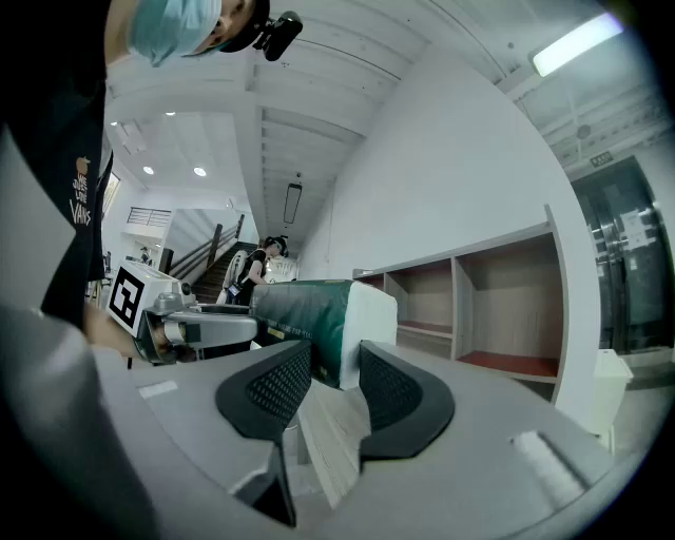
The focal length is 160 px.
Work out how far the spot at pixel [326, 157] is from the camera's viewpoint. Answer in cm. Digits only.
194.5
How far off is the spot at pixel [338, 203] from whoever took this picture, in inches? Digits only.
79.3
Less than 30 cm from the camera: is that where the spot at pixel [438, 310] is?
no
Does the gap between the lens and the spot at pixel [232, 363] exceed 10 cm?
no
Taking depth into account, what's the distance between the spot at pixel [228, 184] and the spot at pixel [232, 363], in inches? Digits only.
138.4
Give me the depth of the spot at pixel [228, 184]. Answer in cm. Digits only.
247.0
